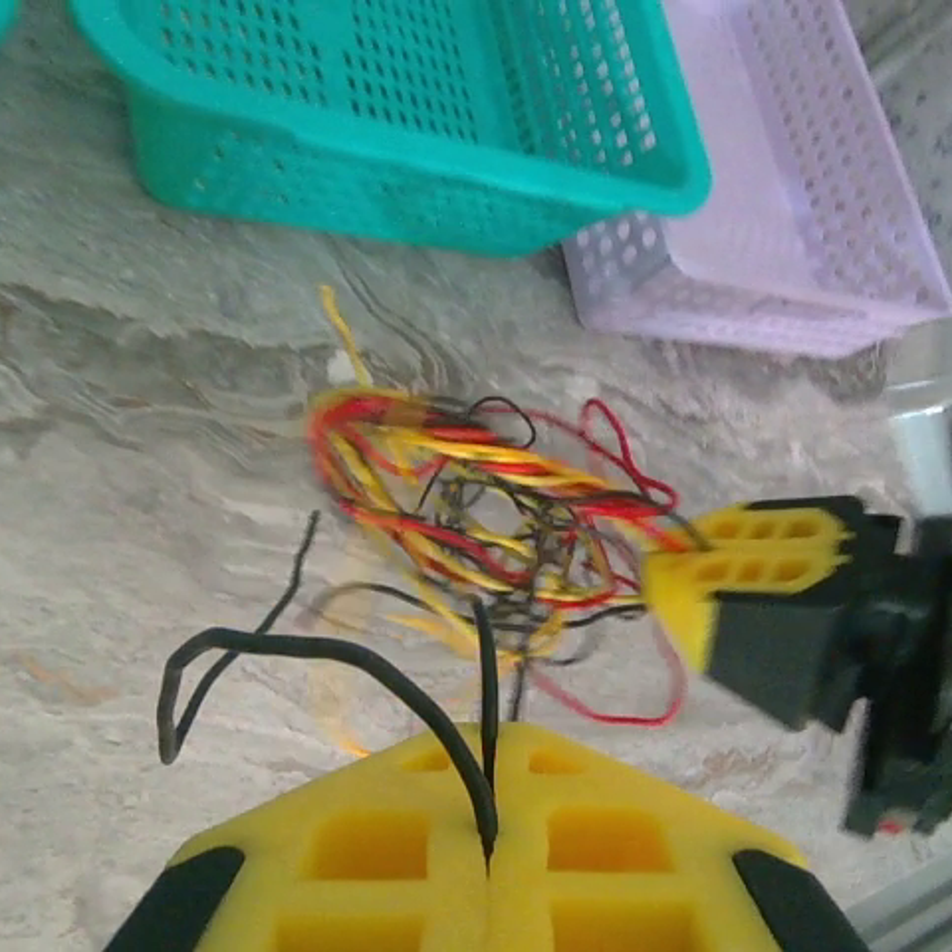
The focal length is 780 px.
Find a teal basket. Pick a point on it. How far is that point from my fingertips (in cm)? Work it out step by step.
Where the fingertips would meet: pixel (486, 770), depth ≈ 9.3 cm
Teal basket: pixel (486, 127), depth ≈ 43.8 cm
Forward = object depth - fingertip depth = 43.8 - 9.3 = 34.5 cm
Right of the fingertips ≈ 0.5 cm
Down from the fingertips ≈ -23.2 cm
Total distance = √(forward² + right² + down²) = √(34.5² + 0.5² + (-23.2)²) = 41.6 cm
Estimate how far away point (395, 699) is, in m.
0.311
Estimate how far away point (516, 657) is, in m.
0.340
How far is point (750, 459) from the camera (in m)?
0.470
